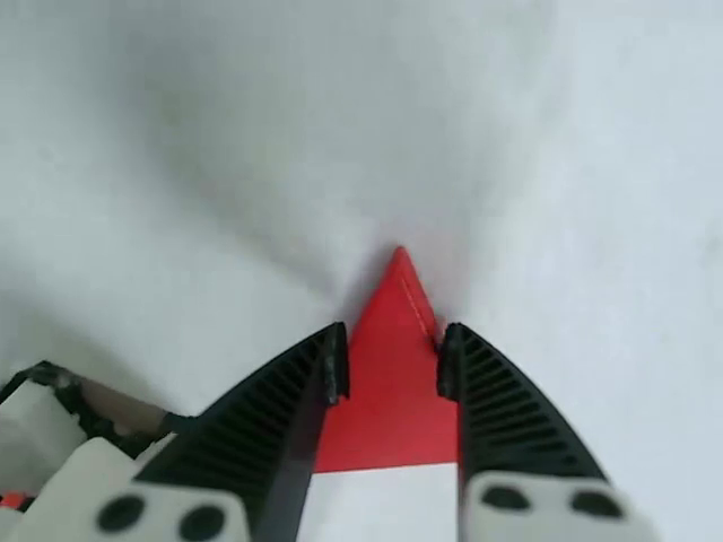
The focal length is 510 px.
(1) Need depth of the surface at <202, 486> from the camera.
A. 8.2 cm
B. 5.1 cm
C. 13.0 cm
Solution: A.
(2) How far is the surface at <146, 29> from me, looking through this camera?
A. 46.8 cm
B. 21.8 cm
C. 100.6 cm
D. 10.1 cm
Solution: D.
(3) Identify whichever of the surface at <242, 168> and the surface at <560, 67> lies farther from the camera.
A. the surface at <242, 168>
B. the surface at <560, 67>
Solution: A.
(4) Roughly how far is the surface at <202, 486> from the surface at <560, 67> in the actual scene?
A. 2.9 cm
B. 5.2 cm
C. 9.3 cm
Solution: C.
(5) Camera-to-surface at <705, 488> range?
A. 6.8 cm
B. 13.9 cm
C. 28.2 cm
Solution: B.
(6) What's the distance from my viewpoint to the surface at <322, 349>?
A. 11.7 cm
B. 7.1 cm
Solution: A.
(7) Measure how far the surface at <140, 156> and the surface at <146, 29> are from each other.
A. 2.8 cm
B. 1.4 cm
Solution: A.
